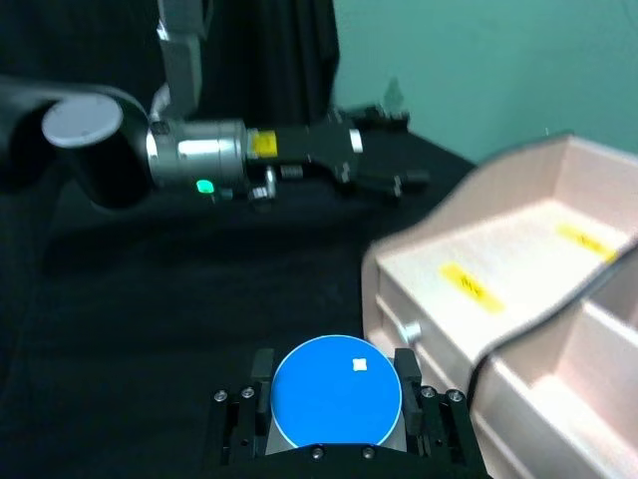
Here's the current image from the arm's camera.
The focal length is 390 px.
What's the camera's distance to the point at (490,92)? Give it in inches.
21.1 inches
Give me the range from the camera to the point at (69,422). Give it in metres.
0.286 metres
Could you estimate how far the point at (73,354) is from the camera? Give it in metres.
0.339 metres
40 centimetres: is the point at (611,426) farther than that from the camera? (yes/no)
no
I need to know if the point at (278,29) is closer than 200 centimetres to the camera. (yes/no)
yes
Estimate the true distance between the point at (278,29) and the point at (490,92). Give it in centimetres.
52.5 centimetres
